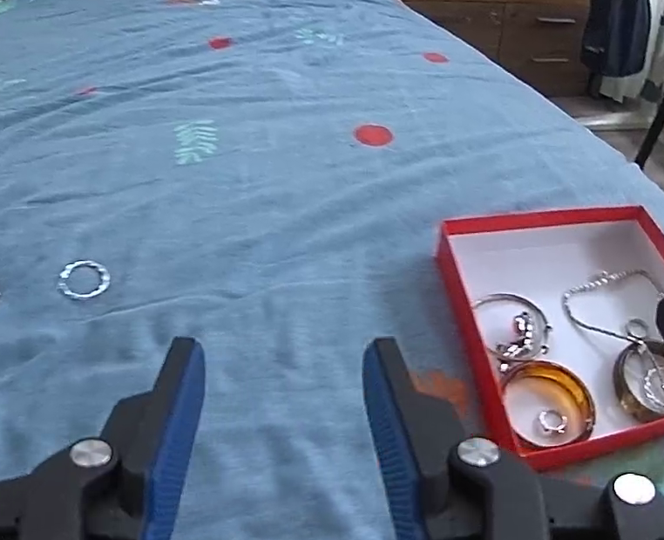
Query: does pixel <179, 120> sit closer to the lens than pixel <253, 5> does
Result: Yes
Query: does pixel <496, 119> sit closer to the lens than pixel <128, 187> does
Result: No
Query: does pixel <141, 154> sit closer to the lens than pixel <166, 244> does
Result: No
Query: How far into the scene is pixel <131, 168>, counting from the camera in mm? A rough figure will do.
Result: 522 millimeters
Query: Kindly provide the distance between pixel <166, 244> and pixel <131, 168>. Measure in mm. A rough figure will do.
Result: 138 millimeters
